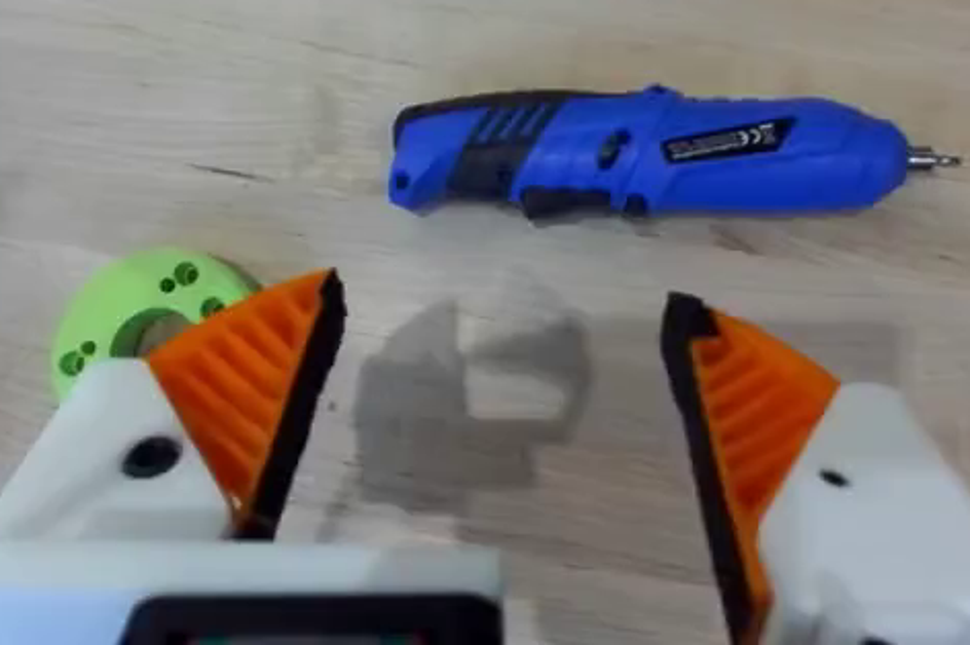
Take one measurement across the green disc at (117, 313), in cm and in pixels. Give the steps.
Physical size ≈ 7.6 cm
Edges: (51, 351), (214, 259)
Size in the image = √((214 - 51)² + (351 - 259)²) = 187 px
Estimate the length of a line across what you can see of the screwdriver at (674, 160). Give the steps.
Physical size ≈ 4.8 cm
Edges: (673, 91), (675, 212)
Size in the image = √((675 - 673)² + (212 - 91)²) = 121 px
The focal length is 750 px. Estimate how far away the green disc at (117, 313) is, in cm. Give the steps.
Distance = focal length · physical size / size in the image = 750 · 7.6 / 187 = 30.5 cm
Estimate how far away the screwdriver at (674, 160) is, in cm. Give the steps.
Distance = focal length · physical size / size in the image = 750 · 4.8 / 121 = 29.8 cm
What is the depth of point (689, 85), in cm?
33.4
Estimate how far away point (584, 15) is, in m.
0.341
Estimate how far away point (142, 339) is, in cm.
32.2
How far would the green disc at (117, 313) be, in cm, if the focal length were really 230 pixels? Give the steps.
Distance = focal length · physical size / size in the image = 230 · 7.6 / 187 = 9.3 cm
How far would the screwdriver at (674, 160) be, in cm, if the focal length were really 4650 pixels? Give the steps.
Distance = focal length · physical size / size in the image = 4650 · 4.8 / 121 = 184.5 cm
